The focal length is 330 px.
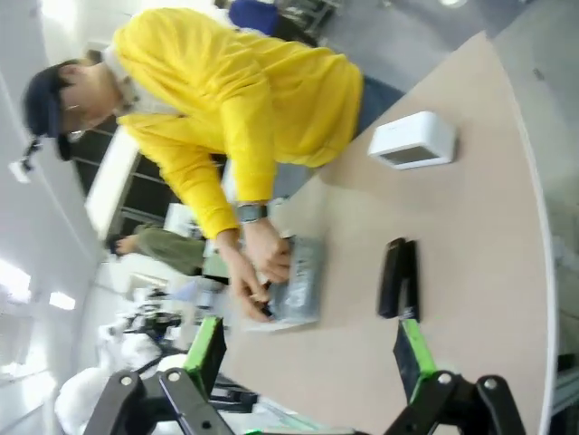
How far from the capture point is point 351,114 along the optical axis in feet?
2.612

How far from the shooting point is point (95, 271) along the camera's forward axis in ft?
16.328

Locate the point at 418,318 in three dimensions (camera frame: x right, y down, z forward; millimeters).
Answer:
(170, 125, 400)

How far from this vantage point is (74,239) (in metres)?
3.736

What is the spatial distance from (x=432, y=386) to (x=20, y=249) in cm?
327.6

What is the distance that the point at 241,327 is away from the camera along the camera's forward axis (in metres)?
1.109

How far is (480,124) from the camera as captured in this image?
0.379 meters

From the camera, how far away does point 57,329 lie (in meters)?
3.472

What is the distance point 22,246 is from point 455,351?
3.248 metres

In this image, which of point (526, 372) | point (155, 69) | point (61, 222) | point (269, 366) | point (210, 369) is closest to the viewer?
point (210, 369)

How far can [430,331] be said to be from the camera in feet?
1.238

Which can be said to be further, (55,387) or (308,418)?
(55,387)

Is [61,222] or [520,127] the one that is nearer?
[520,127]

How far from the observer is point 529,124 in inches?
43.91

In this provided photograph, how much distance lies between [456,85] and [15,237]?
10.256ft

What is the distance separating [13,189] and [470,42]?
113.67 inches

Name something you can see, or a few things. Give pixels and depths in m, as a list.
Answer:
- stapler [398, 276]: 0.413 m

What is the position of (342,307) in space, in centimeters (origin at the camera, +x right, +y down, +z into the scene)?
(9.5, 15.2, 58.0)
